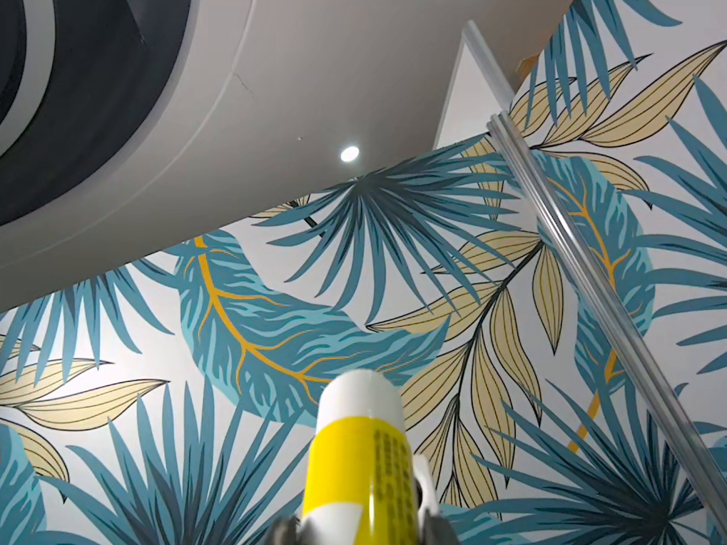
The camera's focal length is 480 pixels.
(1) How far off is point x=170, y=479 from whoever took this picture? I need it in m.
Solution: about 0.688 metres
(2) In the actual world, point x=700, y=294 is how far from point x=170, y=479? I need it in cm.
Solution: about 77.4 centimetres
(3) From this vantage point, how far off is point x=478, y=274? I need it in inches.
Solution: about 32.3 inches
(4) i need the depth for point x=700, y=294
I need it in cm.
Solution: about 65.8 centimetres
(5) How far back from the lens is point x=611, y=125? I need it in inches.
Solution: about 27.4 inches
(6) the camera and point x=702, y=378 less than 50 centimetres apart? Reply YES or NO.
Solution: NO
